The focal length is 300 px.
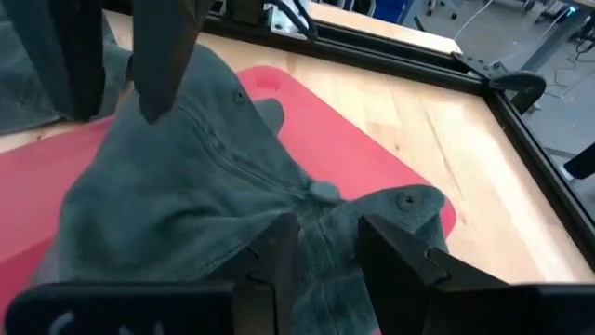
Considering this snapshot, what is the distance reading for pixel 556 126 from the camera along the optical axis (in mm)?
2262

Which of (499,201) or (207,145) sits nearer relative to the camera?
(207,145)

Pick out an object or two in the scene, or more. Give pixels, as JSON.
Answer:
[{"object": "top button", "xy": [323, 192]}]

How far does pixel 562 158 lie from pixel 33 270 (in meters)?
2.629

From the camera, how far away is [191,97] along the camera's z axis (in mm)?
169

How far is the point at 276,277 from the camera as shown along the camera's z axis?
62 mm

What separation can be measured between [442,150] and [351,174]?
0.134 m

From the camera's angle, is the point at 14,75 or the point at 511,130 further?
the point at 511,130

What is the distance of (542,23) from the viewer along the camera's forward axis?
3638 mm

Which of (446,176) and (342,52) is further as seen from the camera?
(342,52)

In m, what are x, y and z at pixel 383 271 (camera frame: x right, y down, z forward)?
(0.023, 0.027, 0.082)

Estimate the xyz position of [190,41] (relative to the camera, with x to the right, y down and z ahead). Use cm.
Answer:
(-3.2, -3.8, 8.8)

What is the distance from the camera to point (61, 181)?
0.208 meters

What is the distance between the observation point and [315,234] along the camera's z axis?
117mm

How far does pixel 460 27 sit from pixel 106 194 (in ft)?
11.665

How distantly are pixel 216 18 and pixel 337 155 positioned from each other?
233mm

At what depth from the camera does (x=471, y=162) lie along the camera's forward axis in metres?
0.344

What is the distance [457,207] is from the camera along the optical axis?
0.293 meters
